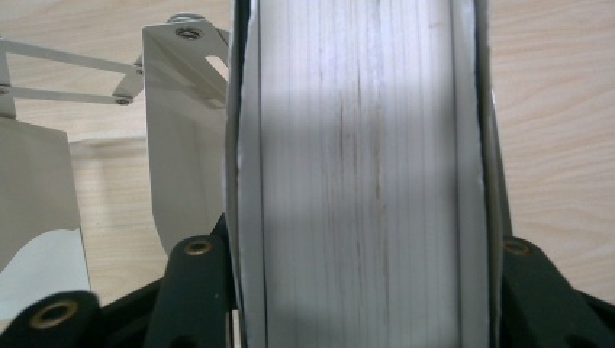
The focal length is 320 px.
| d(point (122,90), point (569,192)) (m) | 0.343 |
| camera depth of point (158,312) (m) | 0.058 |
| point (76,36) z distance from camera (m) | 0.265 |
| point (553,100) vs point (35,180) depth delta (m) | 0.051 |
| camera range to point (569,192) (m) | 0.259 |
| camera-to-point (122,90) distance (m) | 0.186 |
